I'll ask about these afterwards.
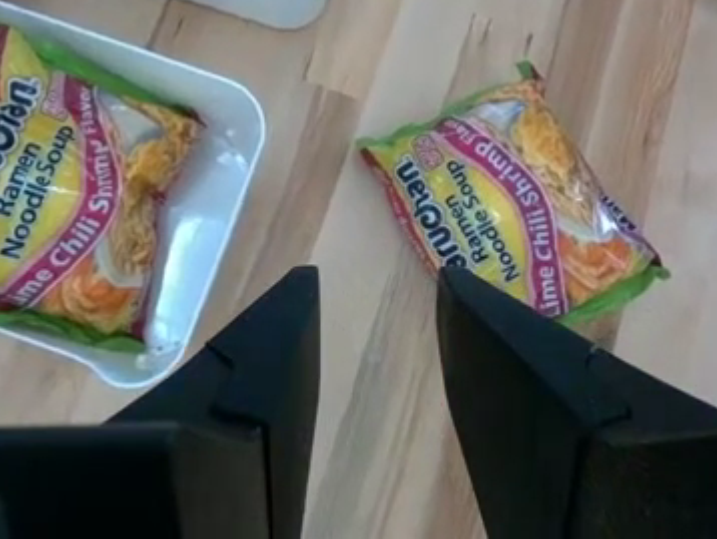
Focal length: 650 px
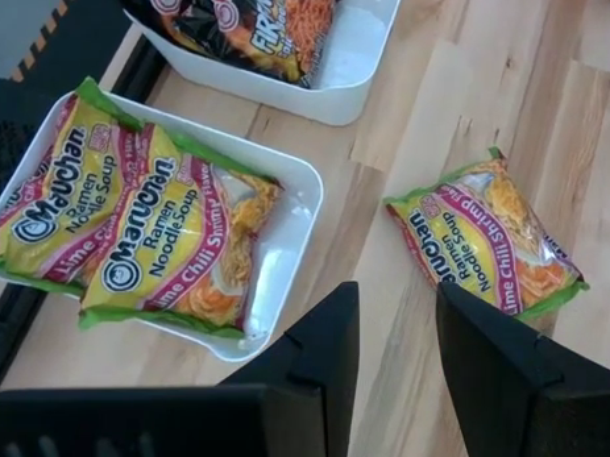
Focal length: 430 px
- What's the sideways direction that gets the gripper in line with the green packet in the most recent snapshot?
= right
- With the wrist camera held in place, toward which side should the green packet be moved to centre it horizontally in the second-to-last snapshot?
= left
